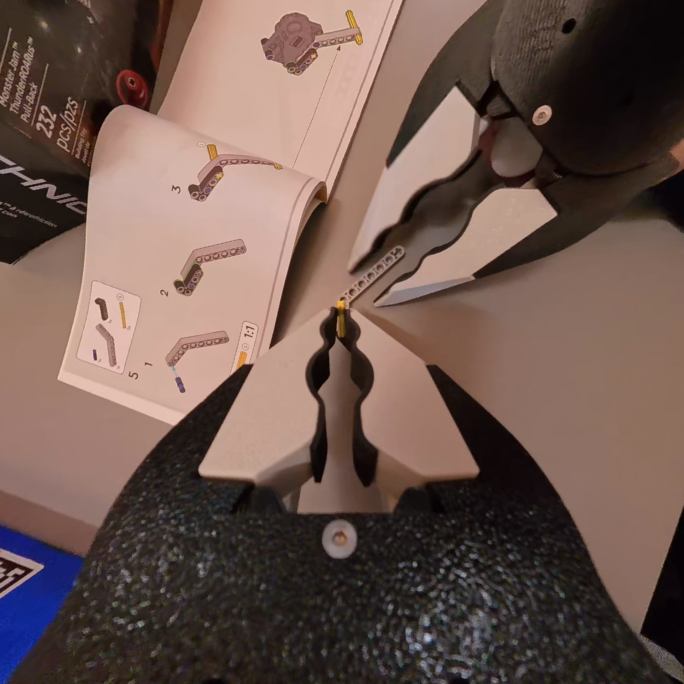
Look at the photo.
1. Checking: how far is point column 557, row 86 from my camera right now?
Around 10 centimeters.
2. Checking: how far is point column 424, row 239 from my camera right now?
Around 19 centimeters.
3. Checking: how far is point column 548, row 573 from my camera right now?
Around 5 centimeters.
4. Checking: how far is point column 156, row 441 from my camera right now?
Around 19 centimeters.
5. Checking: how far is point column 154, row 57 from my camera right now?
Around 19 centimeters.
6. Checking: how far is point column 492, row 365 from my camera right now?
Around 19 centimeters.
